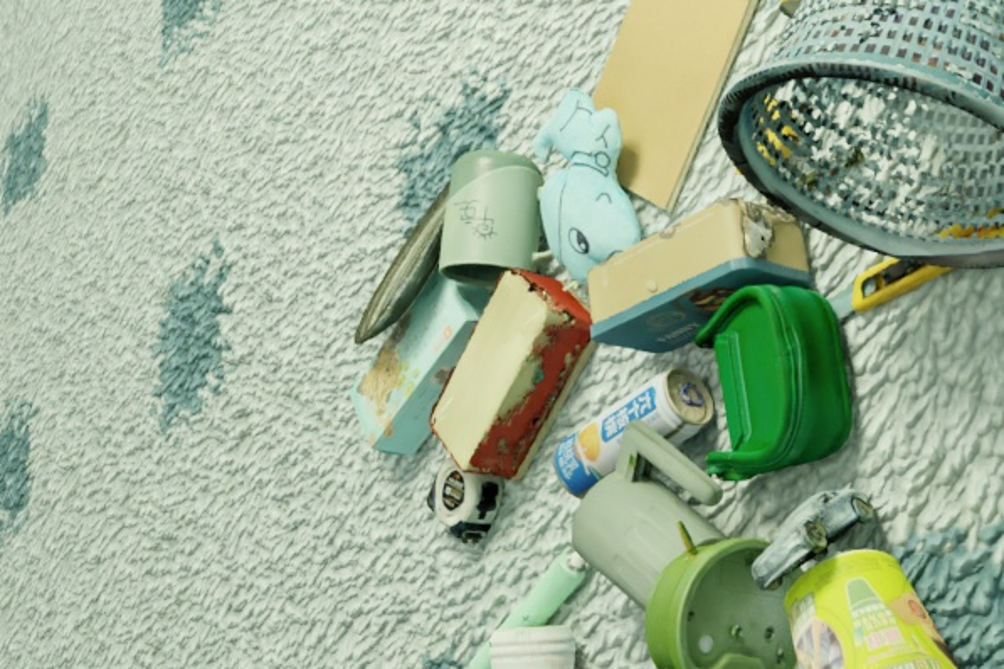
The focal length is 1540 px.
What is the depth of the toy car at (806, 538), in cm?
101.2
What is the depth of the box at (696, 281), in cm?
115.9
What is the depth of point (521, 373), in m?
1.264
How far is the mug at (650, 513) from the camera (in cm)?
112.4
